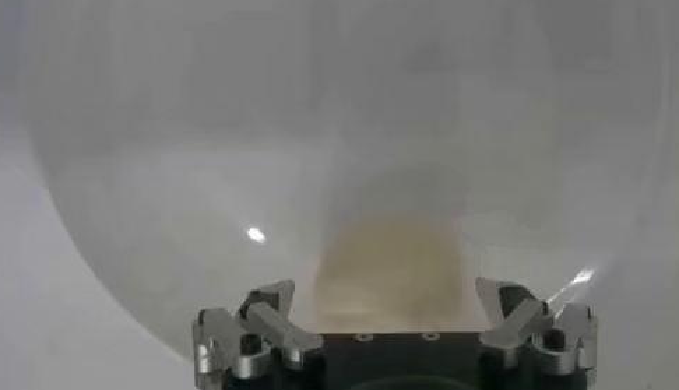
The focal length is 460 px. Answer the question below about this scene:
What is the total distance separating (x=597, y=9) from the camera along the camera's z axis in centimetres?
23.1

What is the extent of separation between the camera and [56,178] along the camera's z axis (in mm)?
229

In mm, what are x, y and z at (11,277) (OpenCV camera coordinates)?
(-173, 43, 252)

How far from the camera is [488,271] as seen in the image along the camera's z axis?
257 millimetres

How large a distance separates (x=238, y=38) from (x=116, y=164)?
0.286ft

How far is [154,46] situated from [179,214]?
0.084m

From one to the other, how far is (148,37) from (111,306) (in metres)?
0.145

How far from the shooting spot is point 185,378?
0.875ft

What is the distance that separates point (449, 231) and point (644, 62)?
142 mm

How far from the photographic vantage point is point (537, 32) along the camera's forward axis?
0.767ft

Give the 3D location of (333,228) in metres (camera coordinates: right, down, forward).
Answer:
(-0.003, 0.018, 0.252)

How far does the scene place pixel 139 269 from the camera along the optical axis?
0.803 ft

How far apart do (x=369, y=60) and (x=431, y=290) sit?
13.0 centimetres

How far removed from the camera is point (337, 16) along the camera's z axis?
0.230 meters

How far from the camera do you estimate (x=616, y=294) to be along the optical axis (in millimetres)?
274

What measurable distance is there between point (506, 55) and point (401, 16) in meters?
0.059

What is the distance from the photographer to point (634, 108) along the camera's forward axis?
24.4 cm

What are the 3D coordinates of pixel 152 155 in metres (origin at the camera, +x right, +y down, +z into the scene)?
(-0.094, -0.020, 0.237)

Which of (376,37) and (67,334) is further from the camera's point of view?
(67,334)
